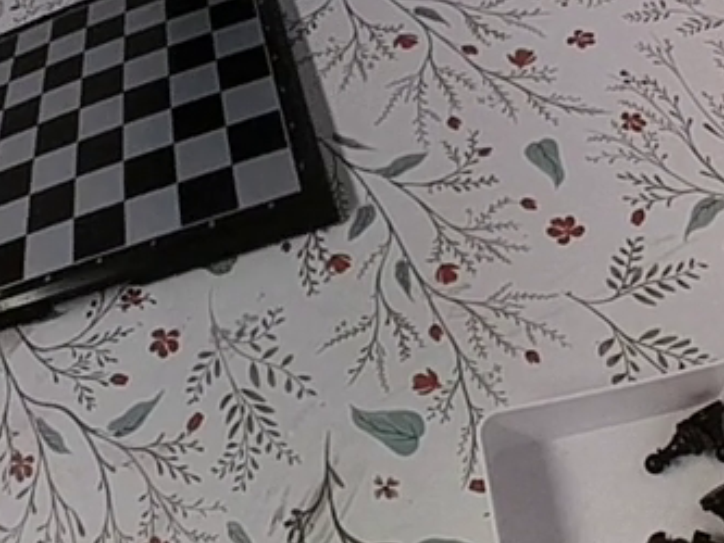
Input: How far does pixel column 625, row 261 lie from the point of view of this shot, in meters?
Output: Approximately 0.326 meters.
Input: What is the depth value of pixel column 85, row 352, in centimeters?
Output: It's 35.7 centimeters away.
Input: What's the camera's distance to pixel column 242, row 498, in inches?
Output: It's roughly 11.8 inches from the lens.
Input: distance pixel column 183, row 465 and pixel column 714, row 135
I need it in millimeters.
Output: Roughly 308 millimeters in a straight line.
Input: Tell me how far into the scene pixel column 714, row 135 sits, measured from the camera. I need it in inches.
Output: I'd estimate 14.0 inches.
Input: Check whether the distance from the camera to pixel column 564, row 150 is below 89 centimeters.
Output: Yes
